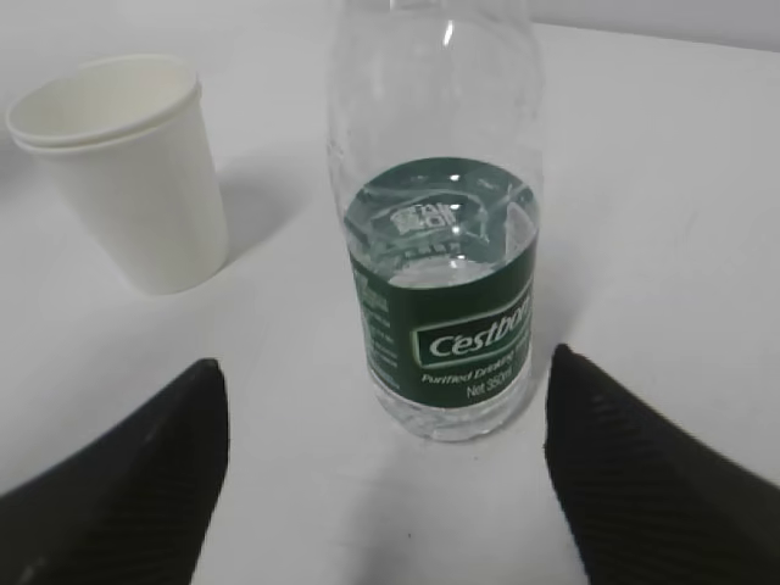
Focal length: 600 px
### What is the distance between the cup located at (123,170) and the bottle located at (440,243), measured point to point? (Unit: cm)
~14.3 cm

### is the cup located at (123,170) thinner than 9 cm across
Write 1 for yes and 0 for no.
1

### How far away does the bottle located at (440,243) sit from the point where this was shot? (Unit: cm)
~14.5 cm

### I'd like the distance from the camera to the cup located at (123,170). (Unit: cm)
~22.7 cm

